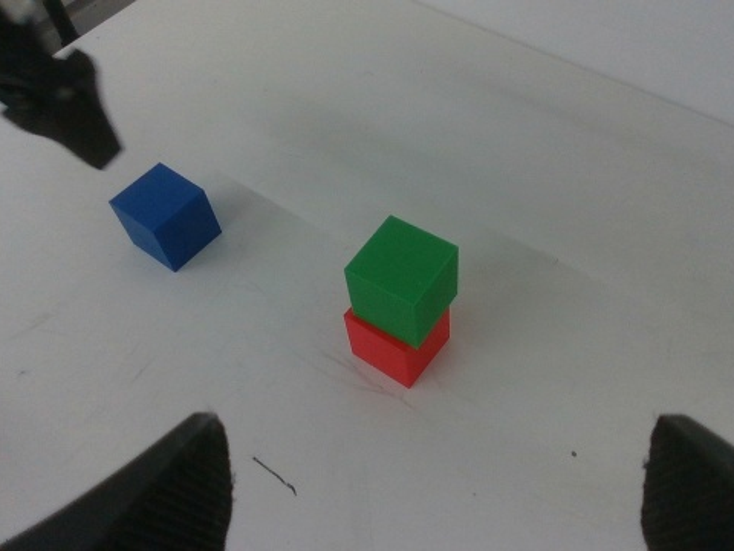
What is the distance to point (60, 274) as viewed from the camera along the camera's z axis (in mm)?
565

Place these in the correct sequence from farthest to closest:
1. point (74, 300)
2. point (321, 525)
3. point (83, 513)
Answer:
1. point (74, 300)
2. point (321, 525)
3. point (83, 513)

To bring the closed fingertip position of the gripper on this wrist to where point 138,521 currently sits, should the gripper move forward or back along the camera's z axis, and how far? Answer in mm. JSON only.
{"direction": "back", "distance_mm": 34}

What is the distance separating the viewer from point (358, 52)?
0.679 meters

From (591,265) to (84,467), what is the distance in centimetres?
38.5

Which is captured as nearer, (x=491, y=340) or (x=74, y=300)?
(x=491, y=340)

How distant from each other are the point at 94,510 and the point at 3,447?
1.520ft

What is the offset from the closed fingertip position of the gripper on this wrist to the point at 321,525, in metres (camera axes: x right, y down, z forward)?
(-0.040, 0.123, 0.312)

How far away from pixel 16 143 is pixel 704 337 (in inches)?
24.18

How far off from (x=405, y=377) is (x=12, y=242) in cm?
35.5

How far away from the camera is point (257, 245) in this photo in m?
0.558

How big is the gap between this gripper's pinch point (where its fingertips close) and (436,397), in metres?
0.357

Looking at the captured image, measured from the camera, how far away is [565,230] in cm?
53.9

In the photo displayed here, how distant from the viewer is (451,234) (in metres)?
0.545

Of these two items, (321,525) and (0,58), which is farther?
(321,525)

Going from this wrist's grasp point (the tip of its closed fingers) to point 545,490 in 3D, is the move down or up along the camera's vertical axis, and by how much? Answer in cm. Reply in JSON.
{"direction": "down", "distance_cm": 10.3}

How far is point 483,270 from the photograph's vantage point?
20.61 inches

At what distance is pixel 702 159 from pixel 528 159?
0.474 ft

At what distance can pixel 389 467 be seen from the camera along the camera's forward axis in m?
0.445

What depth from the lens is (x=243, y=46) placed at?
2.297 ft

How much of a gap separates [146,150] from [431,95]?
26.3 centimetres

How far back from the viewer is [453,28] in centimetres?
68.9

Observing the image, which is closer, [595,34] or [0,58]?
[0,58]

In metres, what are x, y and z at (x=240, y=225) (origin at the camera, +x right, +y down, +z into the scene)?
(-0.103, -0.041, 0.572)

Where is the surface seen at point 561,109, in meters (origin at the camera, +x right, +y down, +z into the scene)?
(0.174, -0.148, 0.612)

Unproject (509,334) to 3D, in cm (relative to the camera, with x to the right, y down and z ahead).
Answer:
(10.3, 4.2, 49.2)

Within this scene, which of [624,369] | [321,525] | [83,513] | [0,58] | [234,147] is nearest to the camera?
[83,513]
